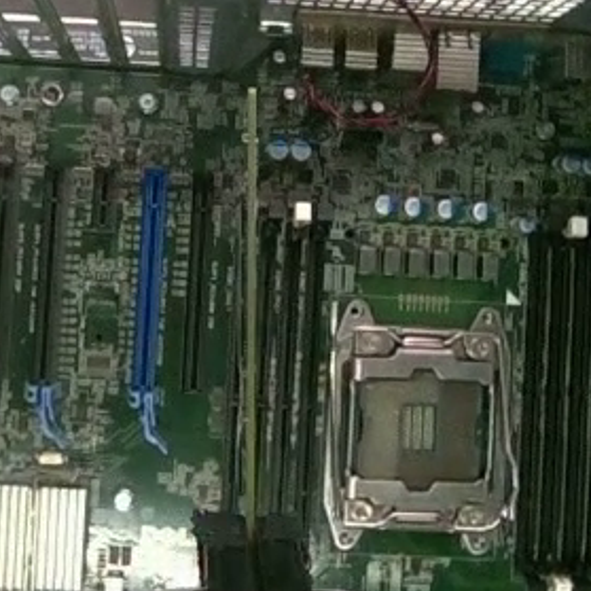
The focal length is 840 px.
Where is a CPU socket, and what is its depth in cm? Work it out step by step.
Position in the image: (418, 422)
Edge pixels: (411, 328), (423, 531)
Apparent span = √((423 − 411)² + (531 − 328)²) = 203 px
Actual span ≈ 8.4 cm
Distance = focal length × actual span / apparent span = 840 × 8.4 / 203 = 34.8 cm
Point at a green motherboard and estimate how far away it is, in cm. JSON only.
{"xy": [109, 395], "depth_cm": 34.6}
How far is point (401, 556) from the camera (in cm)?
34.7
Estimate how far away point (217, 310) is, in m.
0.349
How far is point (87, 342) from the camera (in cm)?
34.7
